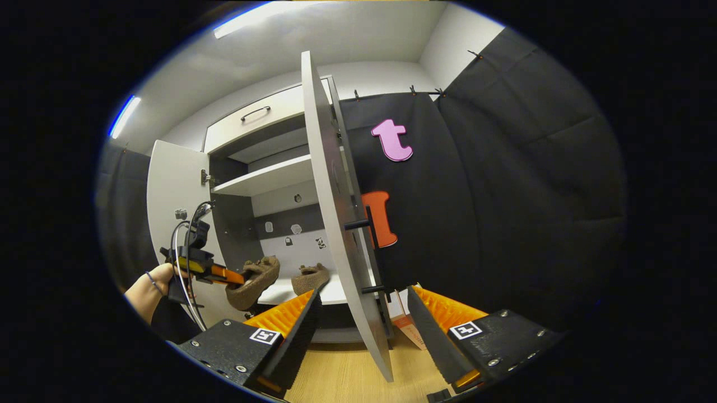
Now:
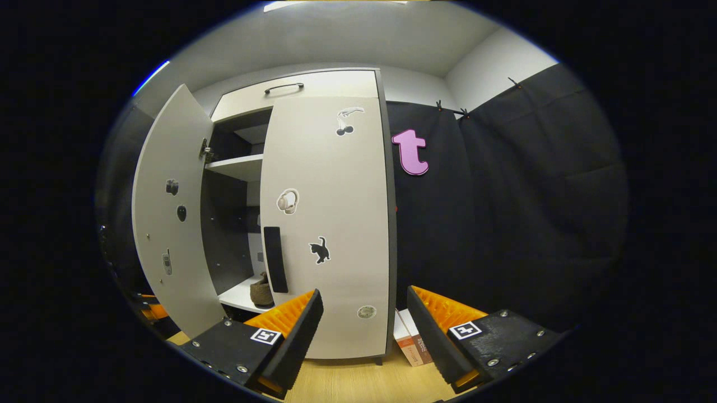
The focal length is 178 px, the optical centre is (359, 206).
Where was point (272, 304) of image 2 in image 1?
hidden
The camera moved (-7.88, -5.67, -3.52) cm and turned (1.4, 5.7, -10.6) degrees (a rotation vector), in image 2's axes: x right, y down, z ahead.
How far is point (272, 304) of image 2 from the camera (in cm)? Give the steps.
In image 1: hidden, so can't triangulate
Depth: about 44.7 cm
